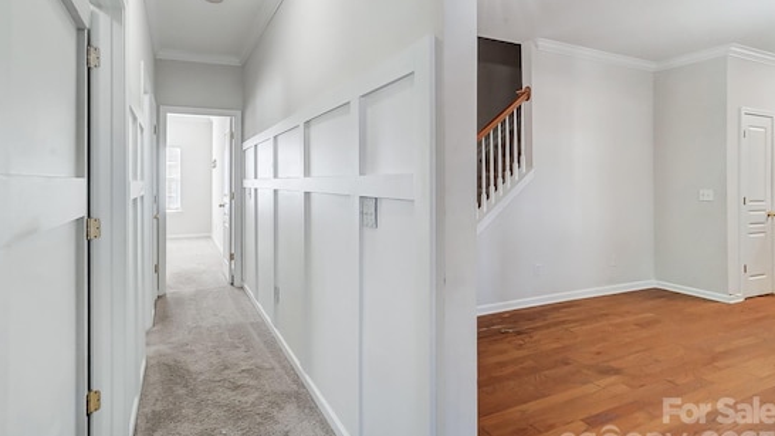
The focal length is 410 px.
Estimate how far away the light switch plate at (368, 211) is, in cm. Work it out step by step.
Endpoints: (369, 197), (369, 228)
Real size: about 13.5 cm
Size in pixels = 228 - 197 = 31 px
Distance = focal length * real size / size in pixels = 410 * 13.5 / 31 = 178.5 cm
